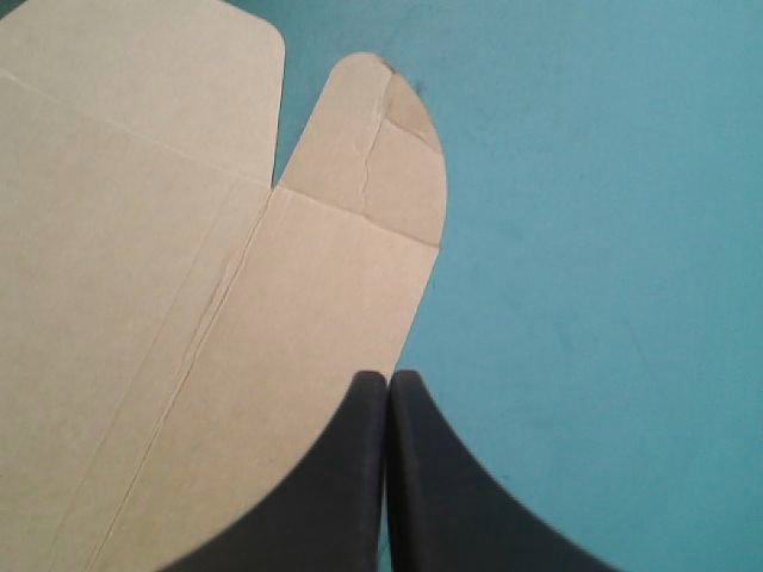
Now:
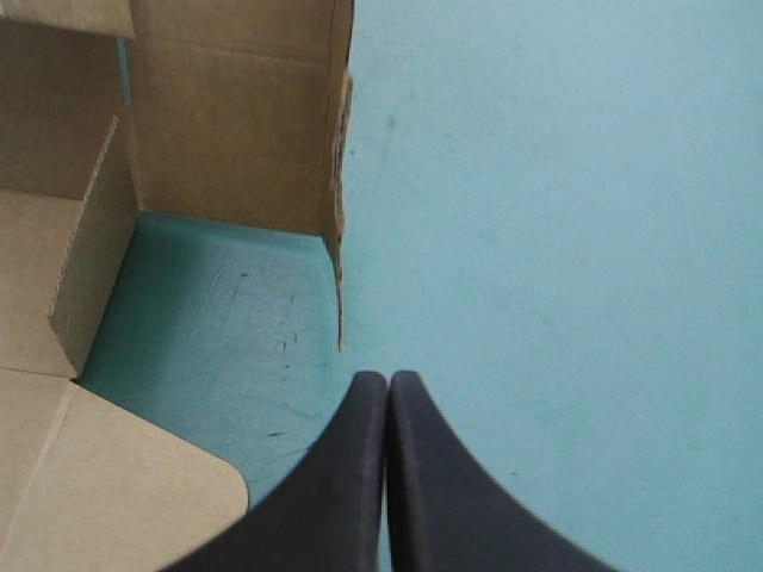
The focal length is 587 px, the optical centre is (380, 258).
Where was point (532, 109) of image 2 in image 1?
[574, 80]
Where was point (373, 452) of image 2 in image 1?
on the gripper
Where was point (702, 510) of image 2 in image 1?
[683, 522]
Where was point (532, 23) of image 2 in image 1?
out of view
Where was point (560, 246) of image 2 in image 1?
[583, 243]
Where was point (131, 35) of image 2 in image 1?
moved
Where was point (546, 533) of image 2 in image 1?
on the gripper
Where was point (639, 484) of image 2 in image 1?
[626, 493]
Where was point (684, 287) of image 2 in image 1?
[705, 296]
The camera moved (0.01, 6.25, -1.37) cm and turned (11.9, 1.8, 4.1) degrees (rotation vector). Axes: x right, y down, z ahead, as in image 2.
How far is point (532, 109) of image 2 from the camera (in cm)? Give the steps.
Same point in image 1: (574, 80)
Lens distortion: small
With the camera's turn undone = (574, 80) rotated by (-11.9, -1.8, -4.1) degrees = (538, 196)
Shift in y = 196 - 109 = 87 px
Pixels from centre = 196 - 258 = -62 px
Depth = (focal length × move down - pixels from centre × move ahead) / shift = (587 × 6.25 - (-62) × (-1.37)) / 87 = (3668.75 - 84.94) / 87 = 3583.81 / 87 = 41.2 cm
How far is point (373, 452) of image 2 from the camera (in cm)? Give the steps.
Same point in image 1: it moves with the camera, so can't triangulate
Depth ≈ 8.7 cm
